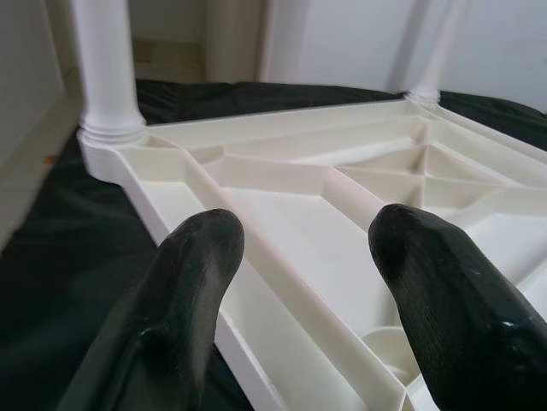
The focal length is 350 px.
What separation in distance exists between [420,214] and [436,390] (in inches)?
1.48

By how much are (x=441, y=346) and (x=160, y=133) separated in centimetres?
25.8

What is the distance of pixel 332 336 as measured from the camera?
15.5cm

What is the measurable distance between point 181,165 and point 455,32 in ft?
1.49

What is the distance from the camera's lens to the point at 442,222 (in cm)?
7.8

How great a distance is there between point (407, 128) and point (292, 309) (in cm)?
33.3

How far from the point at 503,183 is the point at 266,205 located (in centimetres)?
27.1

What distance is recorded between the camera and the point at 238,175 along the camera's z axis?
0.910 feet

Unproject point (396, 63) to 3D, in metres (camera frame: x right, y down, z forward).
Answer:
(0.219, -0.258, 0.628)

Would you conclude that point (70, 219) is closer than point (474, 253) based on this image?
No

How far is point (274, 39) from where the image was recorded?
0.65 meters

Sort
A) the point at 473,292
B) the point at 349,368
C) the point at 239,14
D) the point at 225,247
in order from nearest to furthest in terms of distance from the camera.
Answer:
the point at 473,292
the point at 225,247
the point at 349,368
the point at 239,14

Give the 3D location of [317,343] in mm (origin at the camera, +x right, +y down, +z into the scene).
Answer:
(19, 64, 161)

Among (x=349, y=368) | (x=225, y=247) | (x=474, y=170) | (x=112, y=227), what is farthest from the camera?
(x=474, y=170)

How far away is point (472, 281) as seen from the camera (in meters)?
0.06

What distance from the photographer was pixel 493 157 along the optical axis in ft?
1.31

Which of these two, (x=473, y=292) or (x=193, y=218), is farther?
(x=193, y=218)

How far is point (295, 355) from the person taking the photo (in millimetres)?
156

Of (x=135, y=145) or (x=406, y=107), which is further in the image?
(x=406, y=107)

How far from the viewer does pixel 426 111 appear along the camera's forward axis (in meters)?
0.47

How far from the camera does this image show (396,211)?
90mm

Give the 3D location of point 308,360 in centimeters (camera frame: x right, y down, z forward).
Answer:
(1.5, 6.9, 15.4)

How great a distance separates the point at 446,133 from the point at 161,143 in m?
0.36
